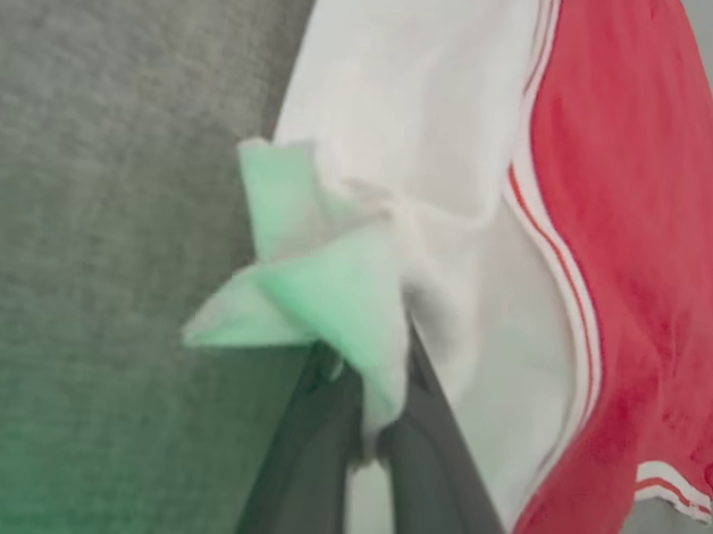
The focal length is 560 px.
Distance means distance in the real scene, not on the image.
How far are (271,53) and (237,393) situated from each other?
63 millimetres

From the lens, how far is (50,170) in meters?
0.079

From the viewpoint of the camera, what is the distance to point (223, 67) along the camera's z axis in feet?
0.319

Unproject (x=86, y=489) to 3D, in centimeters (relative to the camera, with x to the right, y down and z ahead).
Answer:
(-4.0, 3.3, 8.5)

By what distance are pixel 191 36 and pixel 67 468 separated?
0.070 meters

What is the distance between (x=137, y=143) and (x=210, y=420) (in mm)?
48

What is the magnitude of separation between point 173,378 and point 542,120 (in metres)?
0.110

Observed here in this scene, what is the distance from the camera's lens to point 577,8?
0.151 meters

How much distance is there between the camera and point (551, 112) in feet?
0.485

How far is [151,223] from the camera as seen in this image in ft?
0.294

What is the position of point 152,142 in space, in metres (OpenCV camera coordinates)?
(-0.033, -0.020, 0.089)

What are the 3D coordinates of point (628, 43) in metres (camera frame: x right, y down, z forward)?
(0.090, -0.074, 0.175)

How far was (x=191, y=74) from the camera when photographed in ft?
0.304

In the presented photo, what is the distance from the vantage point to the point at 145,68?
0.087m

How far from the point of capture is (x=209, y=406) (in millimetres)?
98

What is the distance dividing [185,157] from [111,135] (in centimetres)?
1.2

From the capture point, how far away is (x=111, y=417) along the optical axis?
3.44 inches
